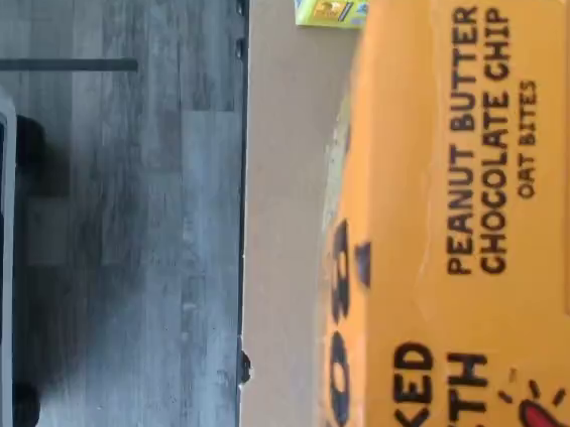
Question: How far from the camera would you say point <229, 350> is? [cm]
Answer: 94.4cm

Question: Looking at this photo, what's the depth of point <209, 246>? [cm]
Answer: 95.8cm

Question: How far back from the lens is point <129, 225>? [cm]
Answer: 95.7cm

Question: What is the depth value of point <474, 9>? [cm]
Answer: 10.8cm

